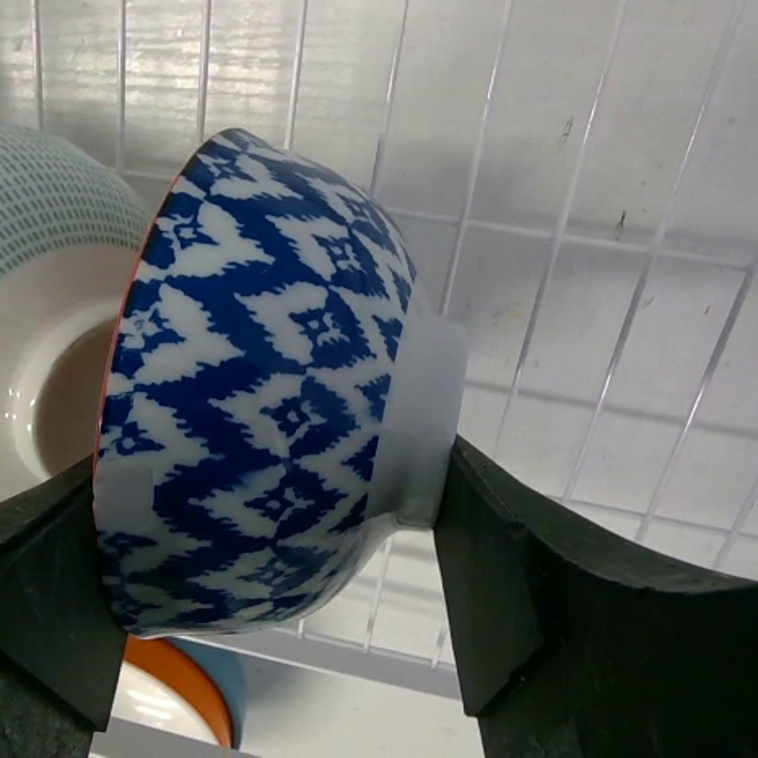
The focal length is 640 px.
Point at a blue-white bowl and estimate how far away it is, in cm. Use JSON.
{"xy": [280, 412], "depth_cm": 9.6}
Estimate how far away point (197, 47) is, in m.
0.219
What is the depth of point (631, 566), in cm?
7.2
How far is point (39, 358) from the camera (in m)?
0.134
